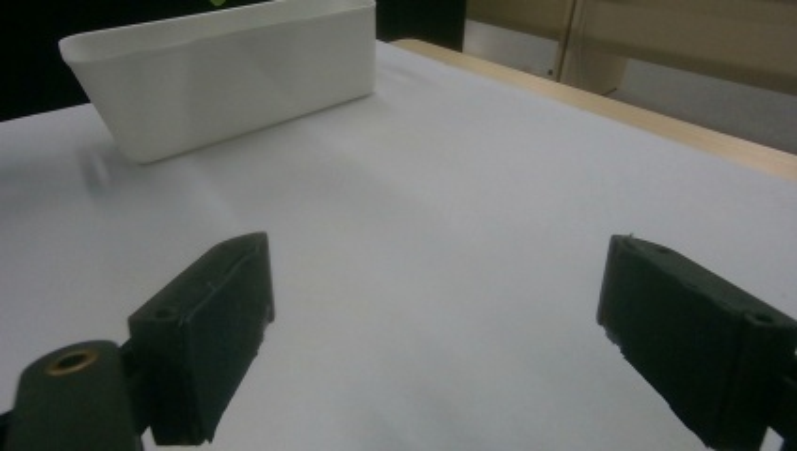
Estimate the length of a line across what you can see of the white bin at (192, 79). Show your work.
Real span ≈ 25.9 cm
Edges: (92, 101), (372, 54)
Span in the image = √((372 - 92)² + (101 - 54)²) = 284 px
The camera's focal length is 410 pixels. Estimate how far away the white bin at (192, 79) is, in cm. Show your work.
Depth = focal length · real span / span in the image = 410 · 25.9 / 284 = 37.4 cm
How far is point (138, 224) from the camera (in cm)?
30.4
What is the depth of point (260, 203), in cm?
31.8
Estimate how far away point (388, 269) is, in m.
0.260
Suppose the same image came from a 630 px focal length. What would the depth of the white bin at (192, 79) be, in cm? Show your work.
Depth = focal length · real span / span in the image = 630 · 25.9 / 284 = 57.5 cm
